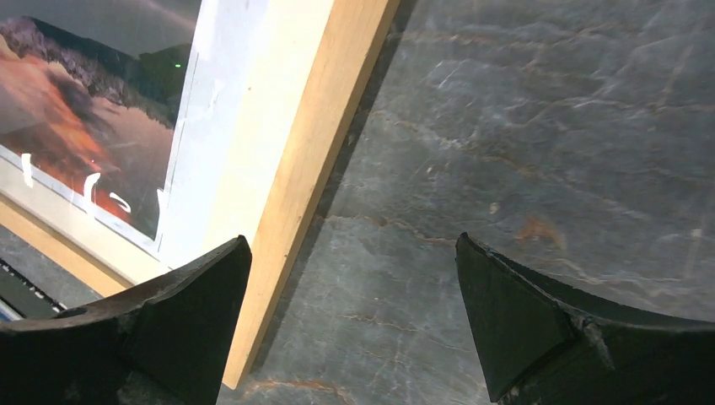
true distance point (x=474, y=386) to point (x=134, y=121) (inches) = 10
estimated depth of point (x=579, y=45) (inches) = 5
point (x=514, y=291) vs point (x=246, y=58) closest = point (x=514, y=291)
